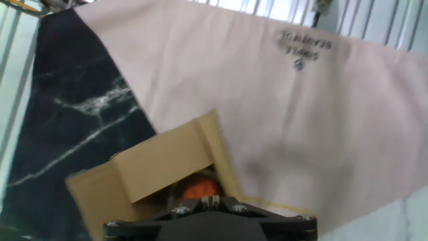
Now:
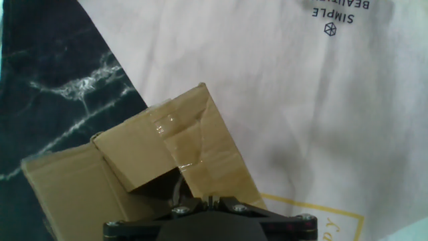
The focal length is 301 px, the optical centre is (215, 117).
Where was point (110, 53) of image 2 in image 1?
[121, 77]
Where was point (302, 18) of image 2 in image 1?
[277, 55]
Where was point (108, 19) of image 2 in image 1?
[120, 50]
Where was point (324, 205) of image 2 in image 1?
[288, 203]
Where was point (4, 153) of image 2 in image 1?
[33, 156]
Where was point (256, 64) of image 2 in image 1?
[239, 90]
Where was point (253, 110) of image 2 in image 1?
[235, 127]
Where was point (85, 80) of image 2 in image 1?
[101, 99]
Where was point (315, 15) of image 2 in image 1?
[288, 52]
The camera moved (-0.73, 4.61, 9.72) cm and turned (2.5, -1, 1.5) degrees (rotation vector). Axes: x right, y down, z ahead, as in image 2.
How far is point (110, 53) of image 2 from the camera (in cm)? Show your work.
In image 1: (121, 77)
Lens distortion: small
Corrected for the turn = (121, 77) rotated by (-2.5, 1, -1.5) degrees = (126, 93)
Shift in y = 93 - 53 = 40 px
Pixels from centre = 93 - 117 = -24 px
Depth = (focal length × move down - pixels from centre × move ahead) / shift = (301 × 4.61 - (-24) × 9.72) / 40 = (1387.61 - (-233.28)) / 40 = 1620.89 / 40 = 40.5 cm
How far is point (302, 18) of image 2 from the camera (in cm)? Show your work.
In image 1: (277, 55)
Lens distortion: small
Corrected for the turn = (277, 55) rotated by (-2.5, 1, -1.5) degrees = (281, 67)
Shift in y = 67 - 18 = 49 px
Pixels from centre = 67 - 117 = -50 px
Depth = (focal length × move down - pixels from centre × move ahead) / shift = (301 × 4.61 - (-50) × 9.72) / 49 = (1387.61 - (-486)) / 49 = 1873.61 / 49 = 38.2 cm
